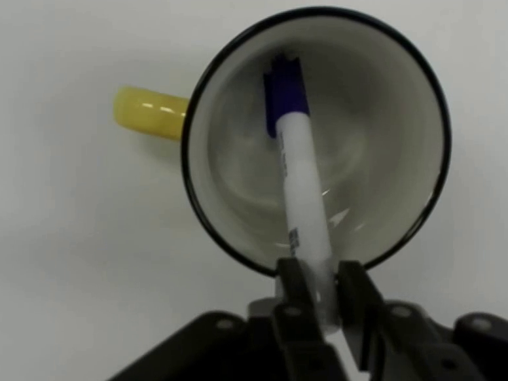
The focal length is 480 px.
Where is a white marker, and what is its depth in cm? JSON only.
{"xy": [305, 181], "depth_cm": 19.1}
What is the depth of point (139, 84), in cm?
24.0
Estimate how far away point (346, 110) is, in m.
0.238
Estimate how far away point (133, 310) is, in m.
0.277
